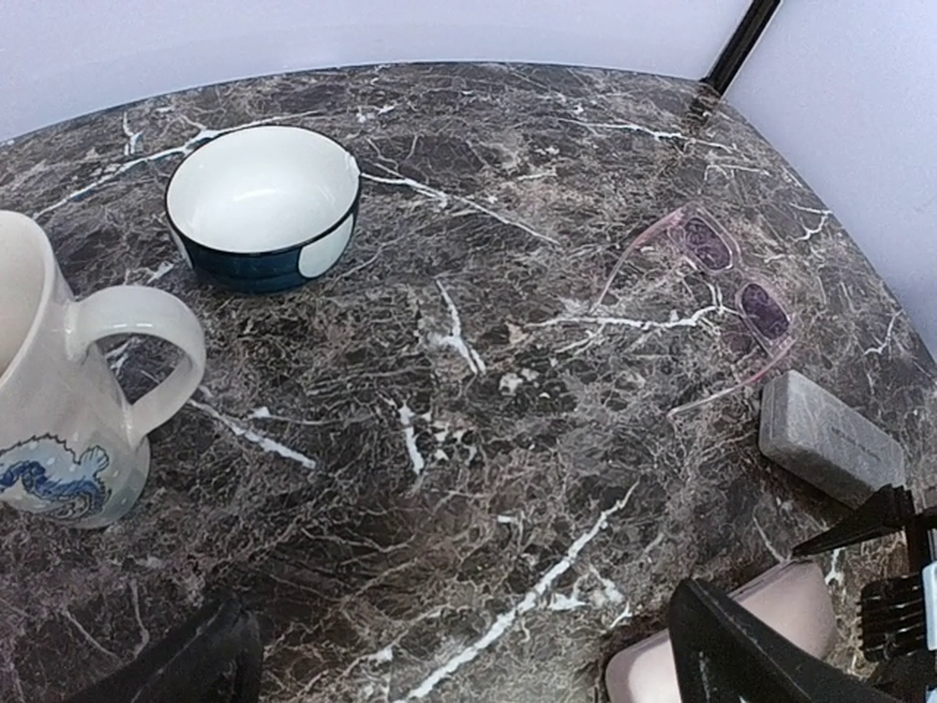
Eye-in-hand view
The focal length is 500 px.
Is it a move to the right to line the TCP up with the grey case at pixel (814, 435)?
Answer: Yes
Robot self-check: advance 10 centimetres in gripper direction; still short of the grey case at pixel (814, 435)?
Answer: Yes
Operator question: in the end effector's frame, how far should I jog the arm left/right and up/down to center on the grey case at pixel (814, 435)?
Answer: Right: 25.1 centimetres / down: 8.4 centimetres
